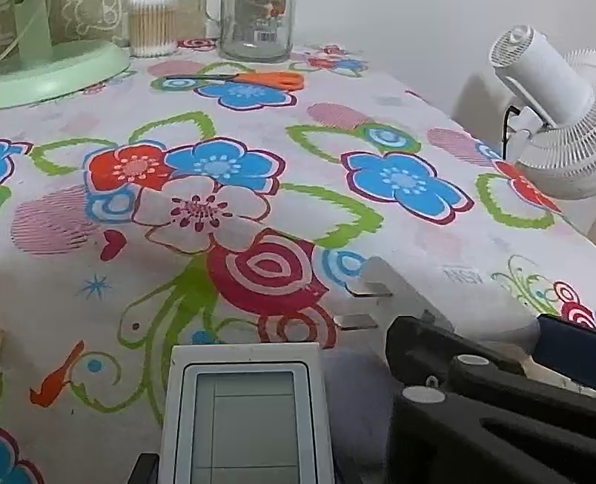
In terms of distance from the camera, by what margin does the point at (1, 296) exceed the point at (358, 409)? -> The gap is 2.5 centimetres.
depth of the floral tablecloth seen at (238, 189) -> The depth is 24.7 centimetres.
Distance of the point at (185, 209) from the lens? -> Roughly 22.8 centimetres from the viewpoint.
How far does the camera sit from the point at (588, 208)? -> Close to 105.8 centimetres.
